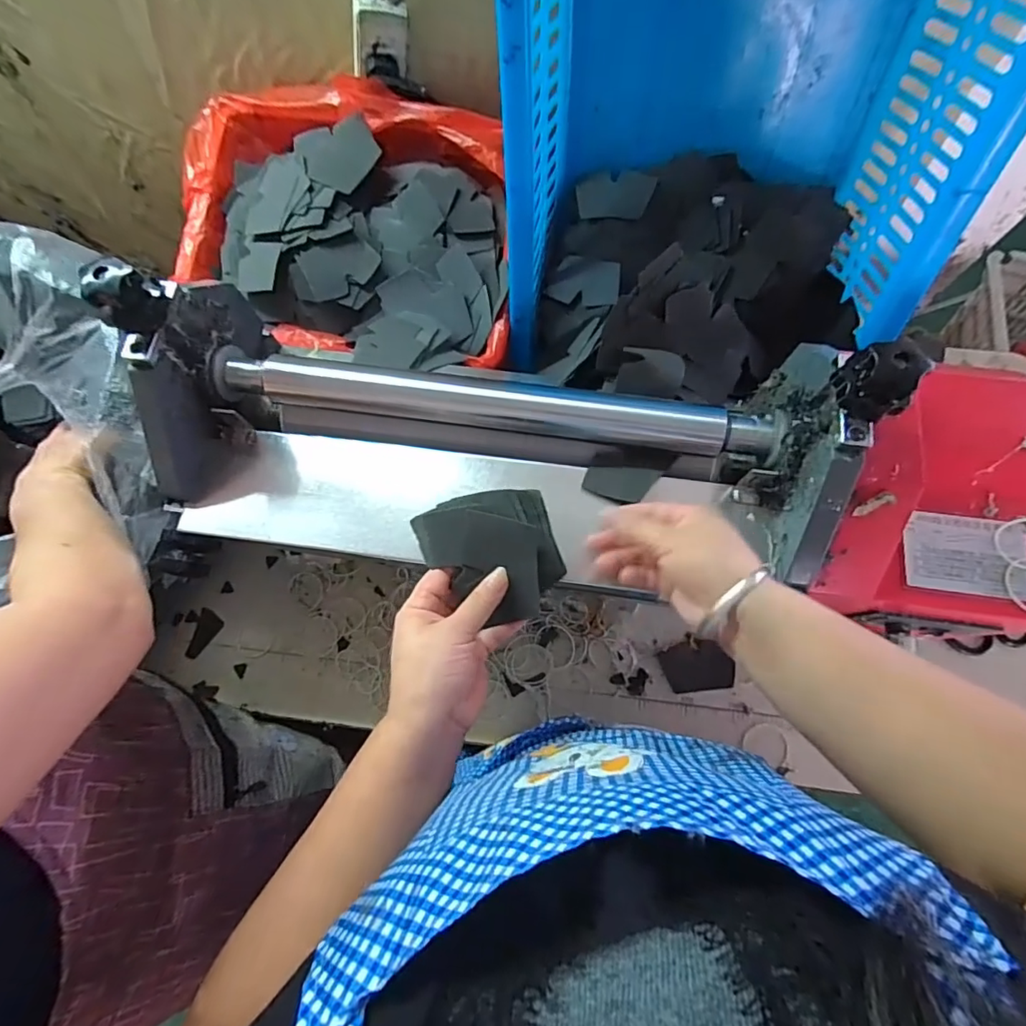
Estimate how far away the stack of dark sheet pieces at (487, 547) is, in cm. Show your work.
Opposite edges: (470, 494), (512, 624)
Actual size ~ 9.7 cm
Size in the image = sqrt((512 - 470)**2 + (624 - 494)**2) = 137 px
Focal length ~ 520 px
Depth = focal length * actual size / size in the image = 520 * 9.7 / 137 = 36.8 cm
